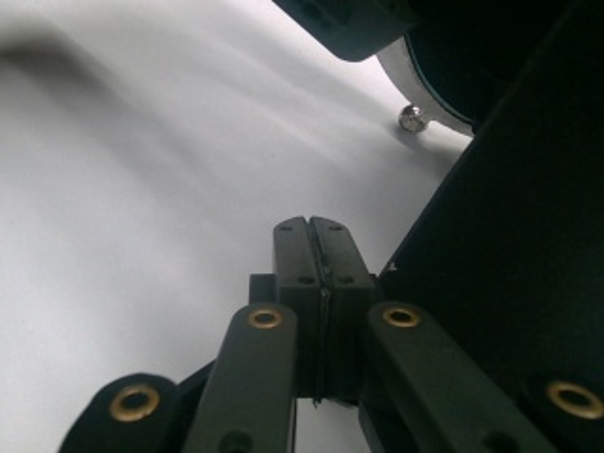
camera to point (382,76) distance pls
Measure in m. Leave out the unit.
0.197
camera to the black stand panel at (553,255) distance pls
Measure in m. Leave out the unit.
0.072
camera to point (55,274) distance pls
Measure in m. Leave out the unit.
0.116
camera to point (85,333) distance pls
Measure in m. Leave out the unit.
0.109
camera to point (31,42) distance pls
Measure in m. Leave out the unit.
0.173
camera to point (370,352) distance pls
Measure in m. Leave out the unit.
0.067
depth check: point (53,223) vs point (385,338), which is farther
point (53,223)
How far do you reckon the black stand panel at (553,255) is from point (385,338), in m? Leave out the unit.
0.033
